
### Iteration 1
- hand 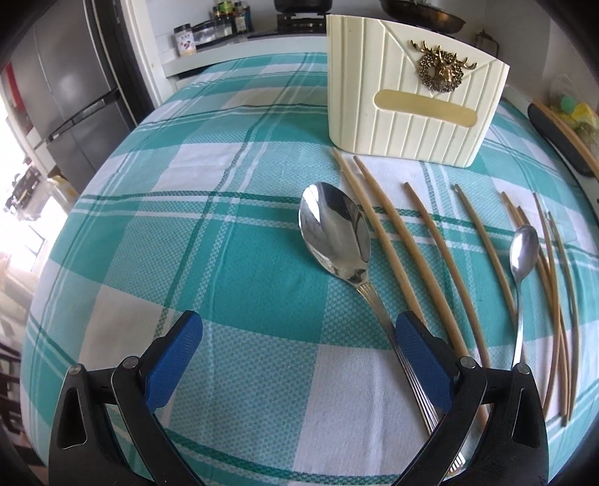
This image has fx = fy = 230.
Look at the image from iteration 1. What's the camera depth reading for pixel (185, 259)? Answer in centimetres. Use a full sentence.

The distance from the camera to pixel (185, 259) is 14.7 cm.


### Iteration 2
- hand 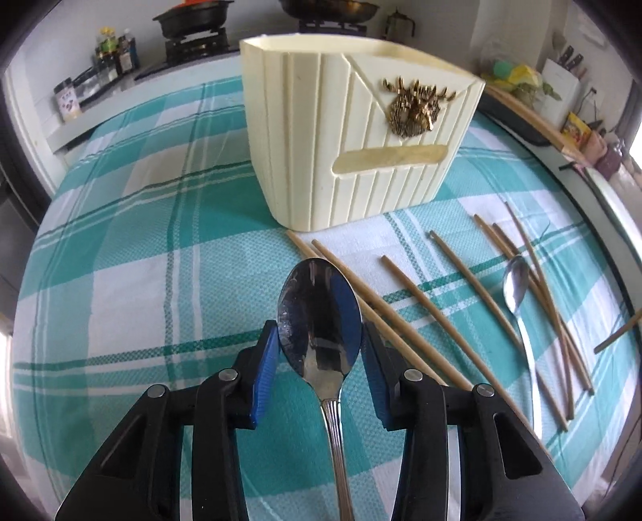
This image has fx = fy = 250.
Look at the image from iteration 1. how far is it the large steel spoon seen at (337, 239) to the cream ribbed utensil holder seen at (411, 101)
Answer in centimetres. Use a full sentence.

As the crow flies, the large steel spoon seen at (337, 239) to the cream ribbed utensil holder seen at (411, 101) is 12.8 cm.

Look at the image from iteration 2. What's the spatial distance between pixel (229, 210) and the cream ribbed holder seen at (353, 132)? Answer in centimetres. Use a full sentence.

In the real scene, pixel (229, 210) and the cream ribbed holder seen at (353, 132) are separated by 11.9 cm, point to point.


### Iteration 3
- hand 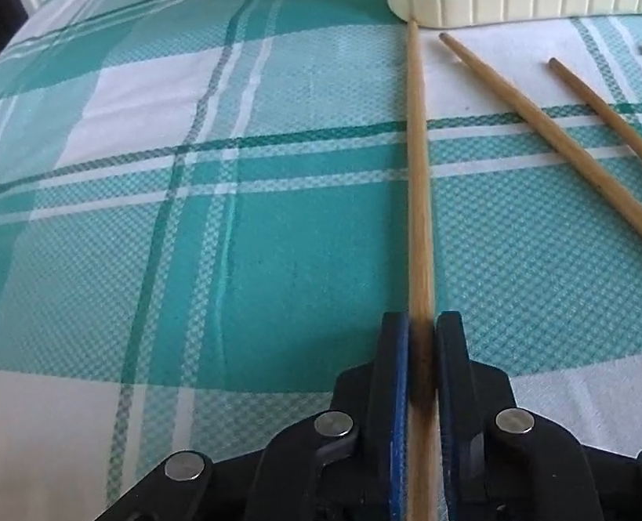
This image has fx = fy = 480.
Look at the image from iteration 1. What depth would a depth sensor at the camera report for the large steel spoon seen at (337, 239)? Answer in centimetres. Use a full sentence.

The camera sees the large steel spoon seen at (337, 239) at a depth of 13.1 cm.

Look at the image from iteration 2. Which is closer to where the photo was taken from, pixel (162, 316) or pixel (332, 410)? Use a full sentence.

Looking at pixel (162, 316) and pixel (332, 410), the camera sits closer to pixel (332, 410).

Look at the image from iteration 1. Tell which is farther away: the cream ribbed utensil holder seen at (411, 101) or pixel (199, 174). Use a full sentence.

Of the cream ribbed utensil holder seen at (411, 101) and pixel (199, 174), the one sitting further away is pixel (199, 174).

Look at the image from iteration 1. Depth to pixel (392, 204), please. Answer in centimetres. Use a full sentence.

Pixel (392, 204) appears at a camera distance of 15.4 cm.

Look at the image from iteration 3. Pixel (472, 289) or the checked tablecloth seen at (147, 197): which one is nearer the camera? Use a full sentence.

Between pixel (472, 289) and the checked tablecloth seen at (147, 197), the one that comes first in depth is pixel (472, 289).

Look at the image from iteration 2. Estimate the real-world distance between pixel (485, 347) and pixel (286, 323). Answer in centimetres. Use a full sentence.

Going straight from pixel (485, 347) to pixel (286, 323) covers 14.0 cm.

